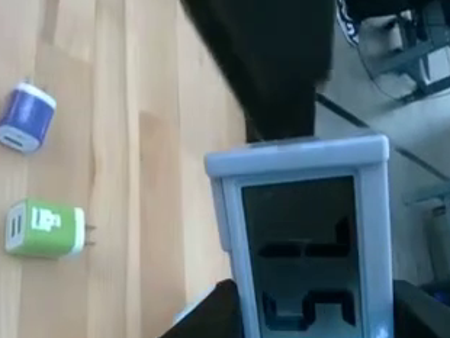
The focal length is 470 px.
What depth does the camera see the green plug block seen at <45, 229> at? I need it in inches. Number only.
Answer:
11.7
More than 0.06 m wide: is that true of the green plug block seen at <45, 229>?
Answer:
No.
